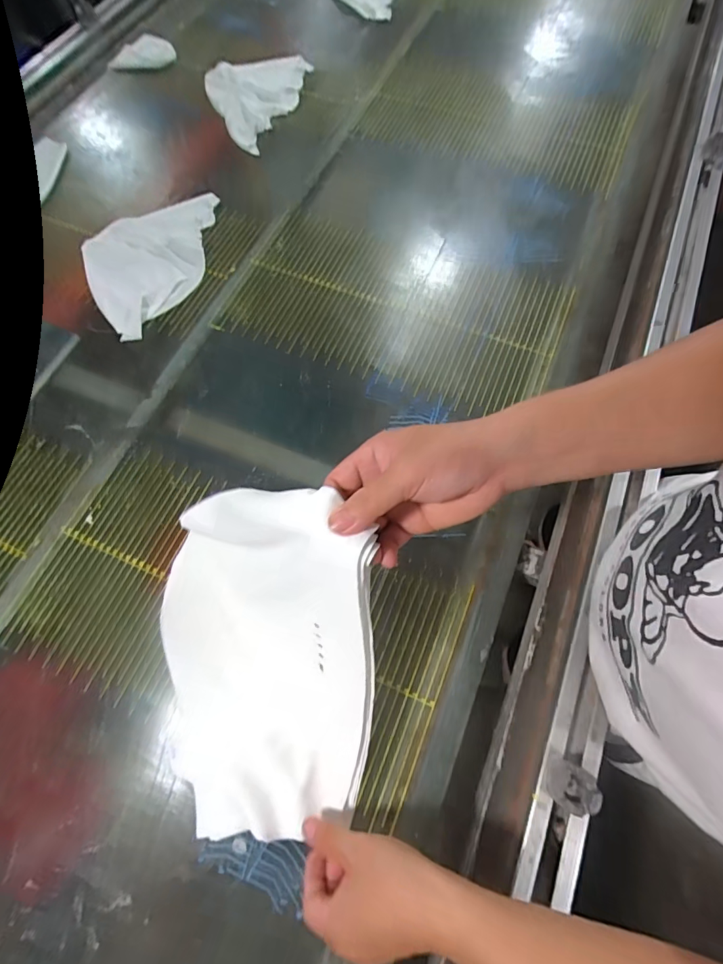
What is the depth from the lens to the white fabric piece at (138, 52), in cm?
98.1
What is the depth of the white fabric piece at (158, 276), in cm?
72.6
